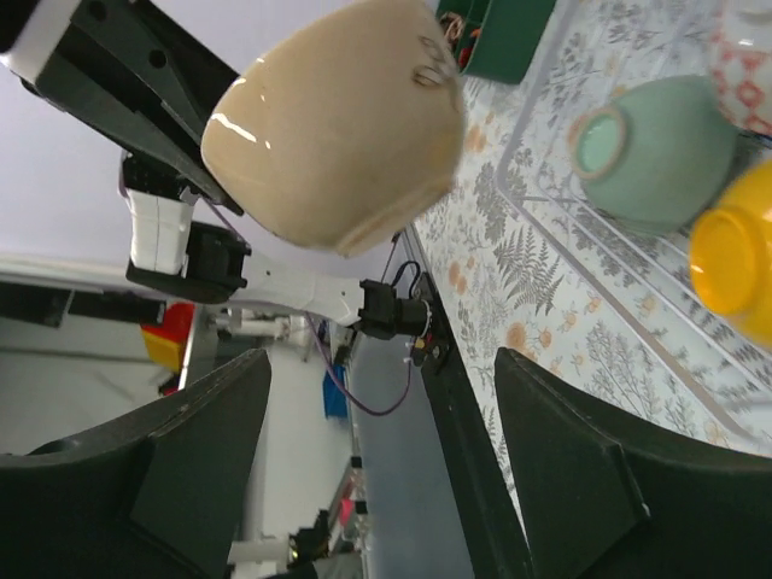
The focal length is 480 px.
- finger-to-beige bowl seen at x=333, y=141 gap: 7 centimeters.
